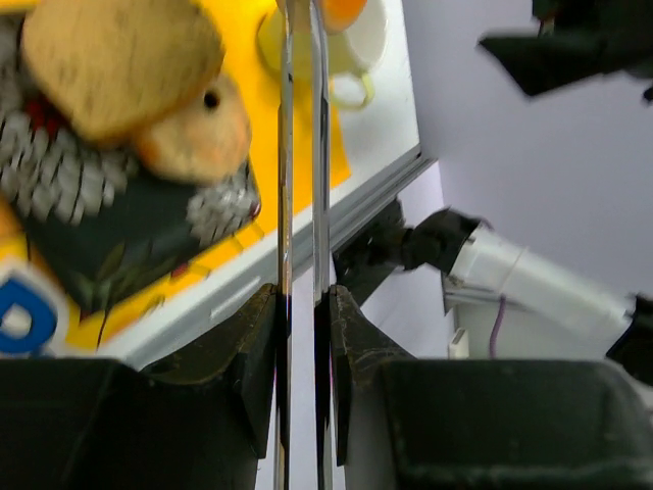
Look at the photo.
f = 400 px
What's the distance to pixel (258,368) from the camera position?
Pixel (258,368) sits about 11 cm away.

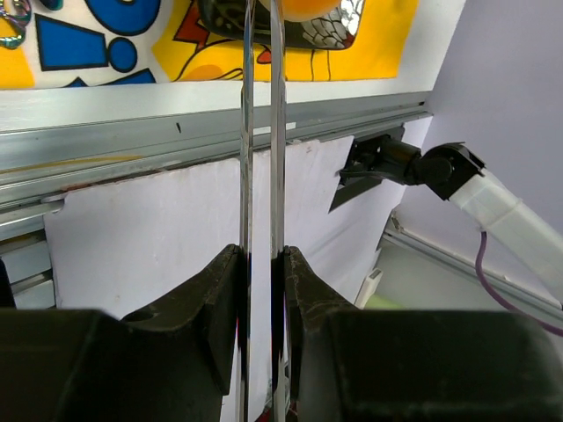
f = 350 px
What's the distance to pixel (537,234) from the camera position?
Pixel (537,234) sits about 44 cm away.

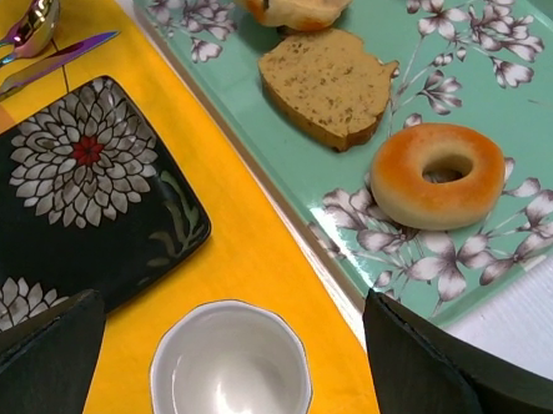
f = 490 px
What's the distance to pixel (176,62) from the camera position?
Pixel (176,62) sits about 46 cm away.

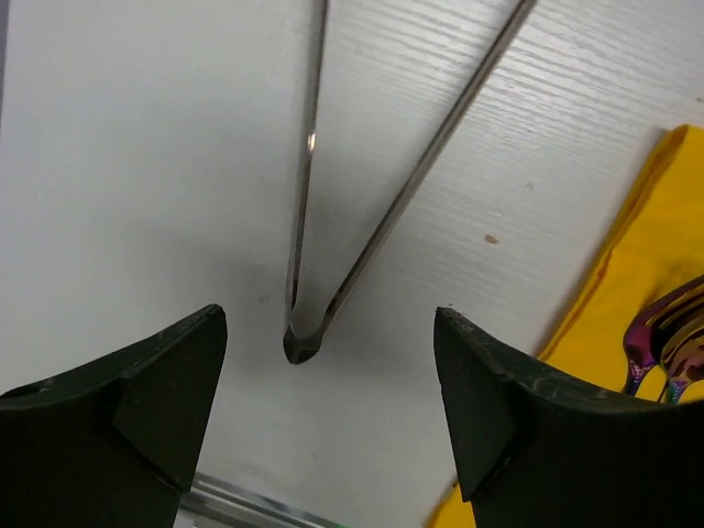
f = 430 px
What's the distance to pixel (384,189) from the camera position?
Pixel (384,189) sits about 21 cm away.

